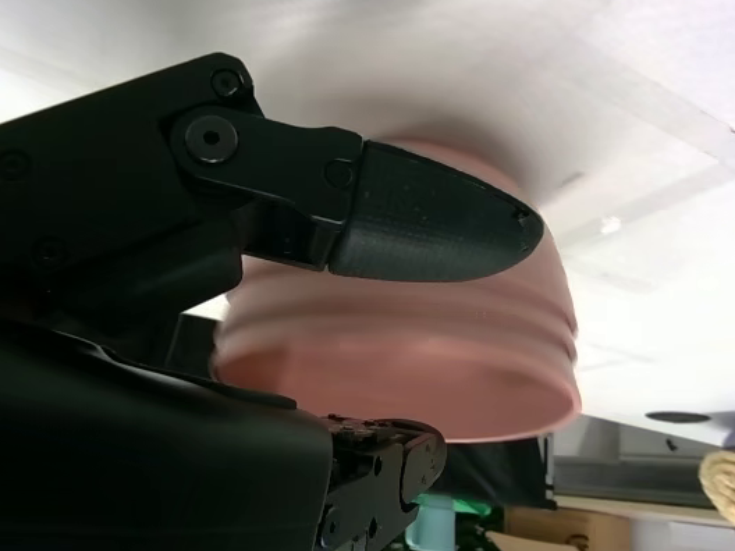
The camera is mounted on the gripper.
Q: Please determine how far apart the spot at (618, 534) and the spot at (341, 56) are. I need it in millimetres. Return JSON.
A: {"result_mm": 2097}
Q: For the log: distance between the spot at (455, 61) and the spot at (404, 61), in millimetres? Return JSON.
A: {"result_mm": 15}
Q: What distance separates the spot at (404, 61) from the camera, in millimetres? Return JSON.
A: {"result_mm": 164}
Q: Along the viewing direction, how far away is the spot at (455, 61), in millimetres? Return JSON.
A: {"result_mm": 163}
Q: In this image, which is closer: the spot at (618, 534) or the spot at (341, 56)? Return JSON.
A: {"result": "spot at (341, 56)"}
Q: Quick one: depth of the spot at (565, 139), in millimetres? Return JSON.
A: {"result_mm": 192}
